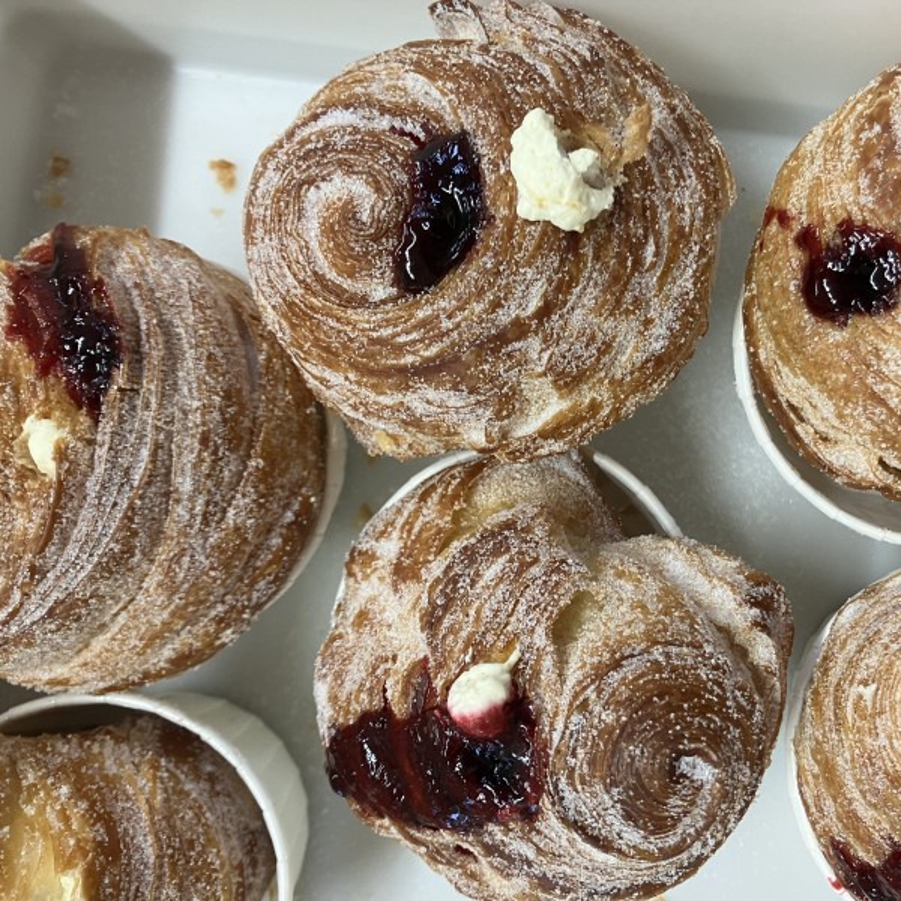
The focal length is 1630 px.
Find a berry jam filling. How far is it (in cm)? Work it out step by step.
Location: (437, 766)
Edges: (326, 756), (541, 775)
Size in the image = √((541 - 326)² + (775 - 756)²) = 216 px
Real size ≈ 4.2 cm
Distance from the camera = focal length × real size / size in the image = 1630 × 4.2 / 216 = 31.7 cm
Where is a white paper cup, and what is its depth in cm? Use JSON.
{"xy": [870, 502], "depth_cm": 36.5}
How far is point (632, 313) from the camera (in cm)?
31.3
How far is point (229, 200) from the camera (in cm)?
38.9
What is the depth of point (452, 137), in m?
0.301
